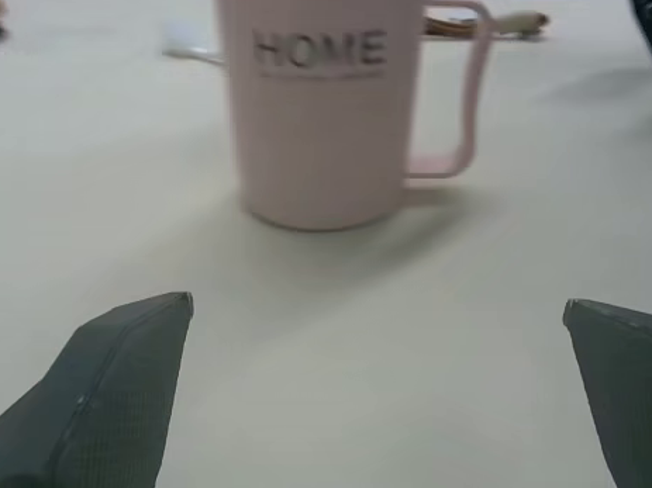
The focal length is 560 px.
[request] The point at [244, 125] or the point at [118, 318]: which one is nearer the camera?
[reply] the point at [118, 318]
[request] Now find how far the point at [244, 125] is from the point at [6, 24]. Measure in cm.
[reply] about 48.6 centimetres
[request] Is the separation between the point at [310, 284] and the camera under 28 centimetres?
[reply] yes
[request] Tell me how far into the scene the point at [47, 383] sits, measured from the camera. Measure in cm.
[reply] about 6.6 centimetres
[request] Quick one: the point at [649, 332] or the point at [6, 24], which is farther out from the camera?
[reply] the point at [6, 24]
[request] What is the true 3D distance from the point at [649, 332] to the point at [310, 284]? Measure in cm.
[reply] about 13.5 centimetres
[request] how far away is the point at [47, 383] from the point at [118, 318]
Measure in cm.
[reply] about 1.6 centimetres
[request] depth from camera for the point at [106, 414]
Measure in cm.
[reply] about 6.5 centimetres
